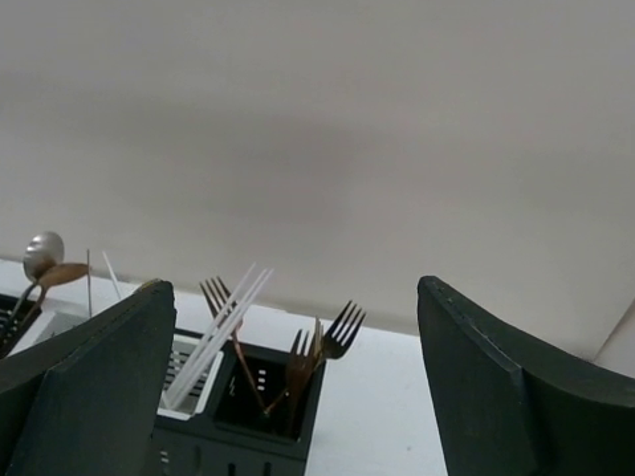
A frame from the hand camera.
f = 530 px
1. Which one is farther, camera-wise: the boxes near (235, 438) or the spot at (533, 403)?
boxes near (235, 438)
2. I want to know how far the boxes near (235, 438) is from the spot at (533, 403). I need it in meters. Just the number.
0.405
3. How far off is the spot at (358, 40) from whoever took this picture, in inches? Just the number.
19.8
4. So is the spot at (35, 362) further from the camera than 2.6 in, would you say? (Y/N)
Y
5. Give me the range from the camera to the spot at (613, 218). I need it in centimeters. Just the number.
59.3
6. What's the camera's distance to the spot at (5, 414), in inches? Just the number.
2.7
